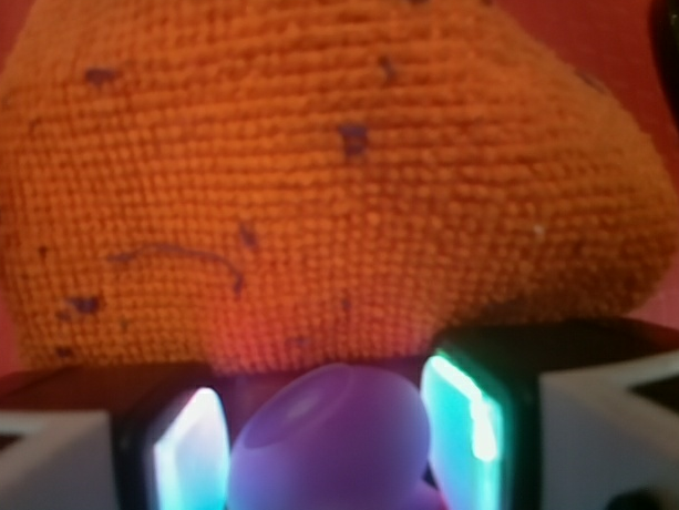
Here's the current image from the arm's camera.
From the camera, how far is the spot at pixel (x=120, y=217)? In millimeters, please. 49
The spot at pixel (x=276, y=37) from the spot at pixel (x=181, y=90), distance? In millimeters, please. 13
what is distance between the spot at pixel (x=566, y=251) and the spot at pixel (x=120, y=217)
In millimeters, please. 62
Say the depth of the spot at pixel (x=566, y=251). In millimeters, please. 49
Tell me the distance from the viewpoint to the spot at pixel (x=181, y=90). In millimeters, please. 42
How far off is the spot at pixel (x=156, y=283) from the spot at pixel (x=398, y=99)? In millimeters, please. 42
